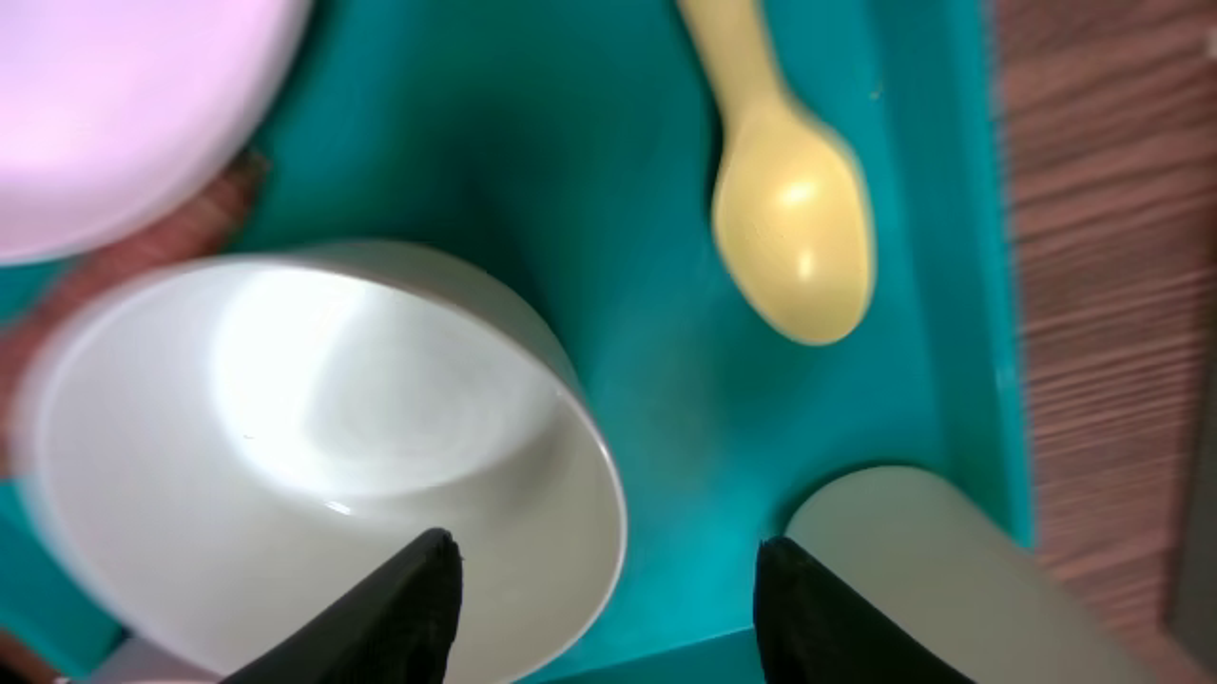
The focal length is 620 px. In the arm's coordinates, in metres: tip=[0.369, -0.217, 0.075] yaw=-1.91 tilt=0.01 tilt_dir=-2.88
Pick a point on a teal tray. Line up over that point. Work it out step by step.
Teal tray: at (491, 130)
Spot straight below the gripper: (606, 346)
Error right in the image ≈ -0.026 m
Error up in the image ≈ 0.053 m
Image right, in the arm's axes = (cos(yaw), sin(yaw)) = (cos(-1.91), sin(-1.91)) = (-0.333, -0.943)
Image up, in the arm's axes = (-sin(yaw), cos(yaw)) = (0.943, -0.333)
Move = error right · image right + error up · image up = -0.026 · (-0.333, -0.943) + 0.053 · (0.943, -0.333) = (0.059, 0.007) m
Target = tip + move = (0.369, -0.217) + (0.059, 0.007) = (0.428, -0.210) m
Distance to move = √(0.059² + 0.007²) = 0.059 m
Lined up before the move (within 0.02 m)? 0.059 ≥ 0.02, so no
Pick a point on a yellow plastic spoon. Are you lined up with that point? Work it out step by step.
Yellow plastic spoon: at (792, 209)
Spot straight below the gripper: (606, 346)
Error right in the image ≈ 0.040 m
Error up in the image ≈ 0.039 m
Image right, in the arm's axes = (cos(yaw), sin(yaw)) = (cos(-1.91), sin(-1.91)) = (-0.333, -0.943)
Image up, in the arm's axes = (-sin(yaw), cos(yaw)) = (0.943, -0.333)
Move = error right · image right + error up · image up = 0.040 · (-0.333, -0.943) + 0.039 · (0.943, -0.333) = (0.023, -0.051) m
Target = tip + move = (0.369, -0.217) + (0.023, -0.051) = (0.392, -0.268) m
Distance to move = √(0.023² + (-0.051)²) = 0.056 m
Lined up (within 0.02 m)? 0.056 ≥ 0.02, so no
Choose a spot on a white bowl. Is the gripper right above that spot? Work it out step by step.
White bowl: at (297, 407)
Spot straight below the gripper: (606, 346)
Error right in the image ≈ -0.078 m
Error up in the image ≈ -0.013 m
Image right, in the arm's axes = (cos(yaw), sin(yaw)) = (cos(-1.91), sin(-1.91)) = (-0.333, -0.943)
Image up, in the arm's axes = (-sin(yaw), cos(yaw)) = (0.943, -0.333)
Move = error right · image right + error up · image up = -0.078 · (-0.333, -0.943) + (-0.013) · (0.943, -0.333) = (0.014, 0.078) m
Target = tip + move = (0.369, -0.217) + (0.014, 0.078) = (0.383, -0.139) m
Distance to move = √(0.014² + 0.078²) = 0.079 m
Lined up (within 0.02 m)? 0.079 ≥ 0.02, so no
